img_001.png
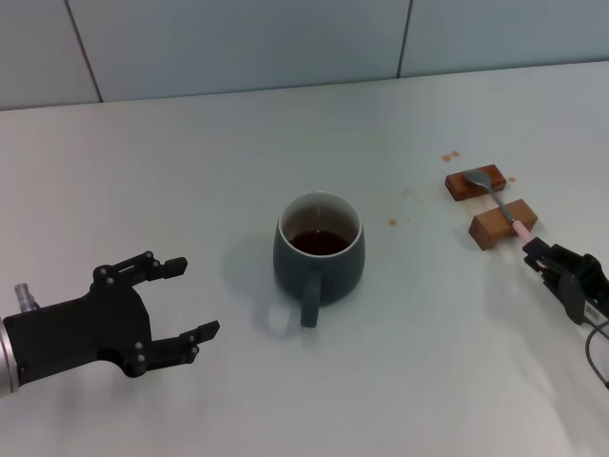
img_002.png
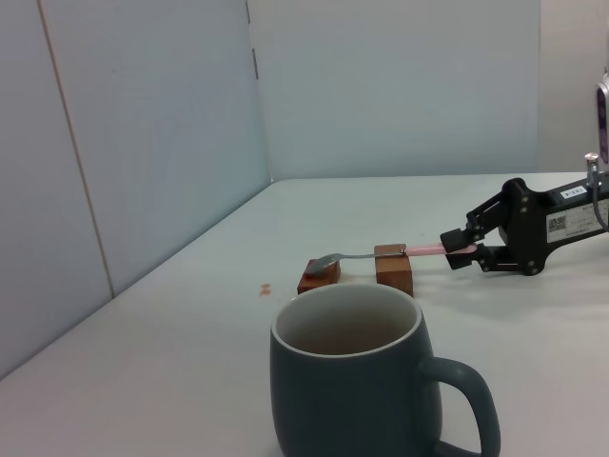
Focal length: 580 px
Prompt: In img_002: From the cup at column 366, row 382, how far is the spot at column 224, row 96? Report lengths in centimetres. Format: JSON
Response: {"value_cm": 59.8}

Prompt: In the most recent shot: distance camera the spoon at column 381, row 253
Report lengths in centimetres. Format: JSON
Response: {"value_cm": 52.9}

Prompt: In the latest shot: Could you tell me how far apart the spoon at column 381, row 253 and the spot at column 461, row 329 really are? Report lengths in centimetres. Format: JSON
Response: {"value_cm": 11.0}

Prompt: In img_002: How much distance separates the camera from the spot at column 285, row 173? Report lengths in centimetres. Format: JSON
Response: {"value_cm": 93.6}

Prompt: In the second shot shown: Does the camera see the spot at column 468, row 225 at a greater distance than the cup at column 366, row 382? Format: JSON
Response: {"value": true}

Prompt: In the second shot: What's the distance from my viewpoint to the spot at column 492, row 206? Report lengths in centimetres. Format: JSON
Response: {"value_cm": 49.6}

